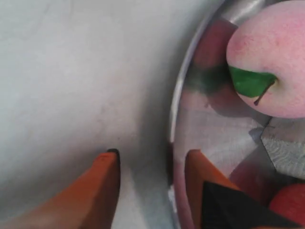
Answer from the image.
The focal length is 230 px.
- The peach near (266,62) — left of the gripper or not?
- no
